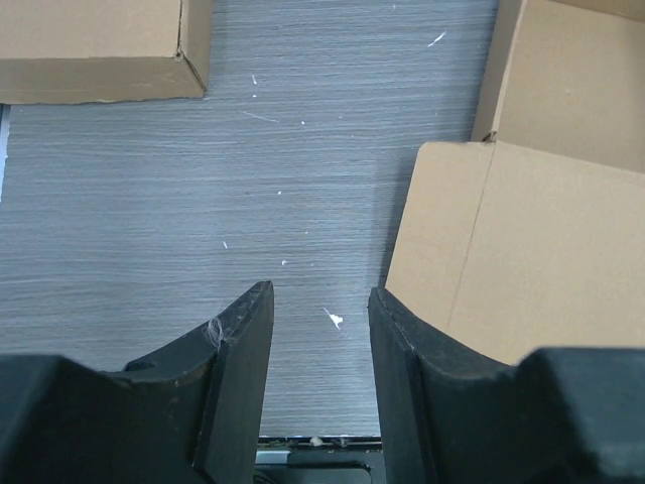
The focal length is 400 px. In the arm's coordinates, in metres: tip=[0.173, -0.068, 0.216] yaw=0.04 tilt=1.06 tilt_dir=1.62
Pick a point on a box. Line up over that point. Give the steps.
Box: pixel (68, 50)
Spot straight below the gripper: (321, 304)
Error right in the picture ≈ -0.214 m
Error up in the picture ≈ 0.205 m
Picture right, in the arm's axes = (cos(yaw), sin(yaw)) = (cos(0.04), sin(0.04)) = (0.999, 0.040)
Picture up, in the arm's axes = (-sin(yaw), cos(yaw)) = (-0.040, 0.999)
Move = error right × picture right + error up × picture up = -0.214 × (0.999, 0.040) + 0.205 × (-0.040, 0.999) = (-0.222, 0.196) m
Target = tip + move = (0.173, -0.068) + (-0.222, 0.196) = (-0.049, 0.128) m
Distance to move = √((-0.222)² + 0.196²) = 0.296 m
Lined up before the move (within 0.02 m)? 0.296 ≥ 0.02, so no
